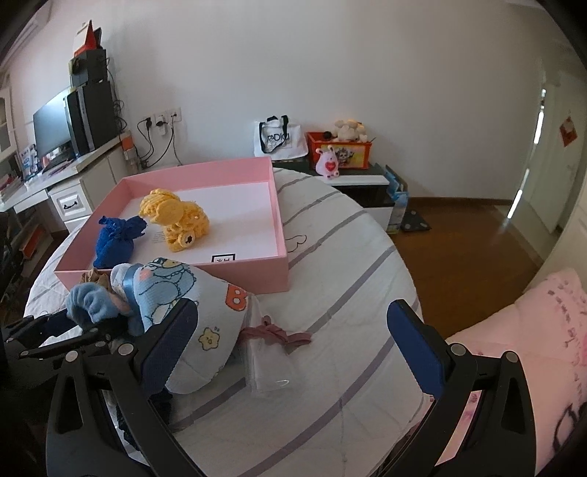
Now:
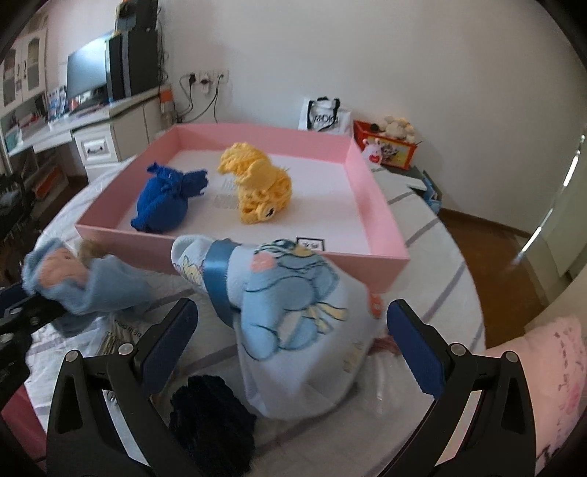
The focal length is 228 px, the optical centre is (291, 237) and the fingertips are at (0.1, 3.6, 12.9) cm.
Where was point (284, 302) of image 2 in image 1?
[157, 299]
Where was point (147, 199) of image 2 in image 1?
[101, 245]
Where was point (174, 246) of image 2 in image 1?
[111, 274]
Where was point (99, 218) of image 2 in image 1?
[72, 264]
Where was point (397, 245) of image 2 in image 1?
[280, 248]
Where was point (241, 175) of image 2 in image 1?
[153, 215]
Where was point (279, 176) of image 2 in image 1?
[186, 209]
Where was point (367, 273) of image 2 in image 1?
[262, 275]
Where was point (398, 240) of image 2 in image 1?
[281, 244]
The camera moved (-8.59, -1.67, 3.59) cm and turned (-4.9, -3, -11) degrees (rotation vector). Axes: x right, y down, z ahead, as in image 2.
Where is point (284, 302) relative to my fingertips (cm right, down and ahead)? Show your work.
Match in image 1: (157, 299)
Lens distortion: too large to triangulate
Depth by eye ~ 9.9 cm
Right of the camera = (x - centre x) * depth / focal length = (284 - 291) * 9.9 / 228 = -0.3 cm
Down from the camera = (y - centre y) * depth / focal length = (302 - 237) * 9.9 / 228 = 2.8 cm
Offset = (right, down, depth) - fingertips = (-0.3, 2.8, 9.9) - (0.1, 3.6, 12.9) = (-0.4, -0.8, -3.0) cm
Between the fingers? maybe
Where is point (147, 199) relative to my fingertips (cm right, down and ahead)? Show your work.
Match in image 1: (101, 245)
Lens distortion: too large to triangulate
Depth by eye ~ 19.1 cm
Right of the camera ~ -14.3 cm
Down from the camera ~ -3.8 cm
Offset = (right, down, depth) - fingertips = (-14.3, -3.8, 19.1) - (0.1, 3.6, 12.9) = (-14.4, -7.4, 6.2) cm
Between the fingers? no
